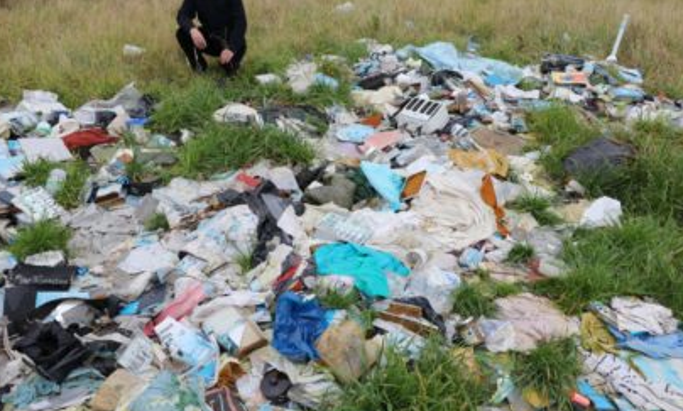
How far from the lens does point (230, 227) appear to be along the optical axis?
3.02 metres

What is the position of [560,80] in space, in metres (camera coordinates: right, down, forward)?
(2.27, -1.30, 5.62)

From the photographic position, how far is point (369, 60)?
5.81 m

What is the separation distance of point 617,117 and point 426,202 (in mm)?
2742

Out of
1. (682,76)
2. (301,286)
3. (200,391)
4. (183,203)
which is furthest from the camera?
(682,76)

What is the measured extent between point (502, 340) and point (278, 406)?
104 cm

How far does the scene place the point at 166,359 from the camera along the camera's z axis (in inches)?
87.6

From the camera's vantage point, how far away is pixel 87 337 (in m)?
2.30

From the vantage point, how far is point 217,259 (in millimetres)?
2854

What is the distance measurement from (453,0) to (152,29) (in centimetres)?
437

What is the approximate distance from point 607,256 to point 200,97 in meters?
3.31

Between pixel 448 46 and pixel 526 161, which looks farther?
pixel 448 46

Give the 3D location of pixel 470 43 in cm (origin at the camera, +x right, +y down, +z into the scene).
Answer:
(160, -202, 666)

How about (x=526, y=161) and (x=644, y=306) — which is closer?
(x=644, y=306)

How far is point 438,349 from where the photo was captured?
2.15 m

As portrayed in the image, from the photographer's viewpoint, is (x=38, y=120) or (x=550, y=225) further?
(x=38, y=120)

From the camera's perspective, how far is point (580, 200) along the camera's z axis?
12.1 ft

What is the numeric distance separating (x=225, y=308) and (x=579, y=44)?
5.89m

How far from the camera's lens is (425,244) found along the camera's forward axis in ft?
9.97

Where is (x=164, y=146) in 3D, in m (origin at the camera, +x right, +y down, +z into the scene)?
(-1.38, -0.46, 4.06)

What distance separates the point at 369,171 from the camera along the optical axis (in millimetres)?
3632

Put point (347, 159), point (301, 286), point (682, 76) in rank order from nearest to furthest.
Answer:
1. point (301, 286)
2. point (347, 159)
3. point (682, 76)

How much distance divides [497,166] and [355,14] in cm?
406
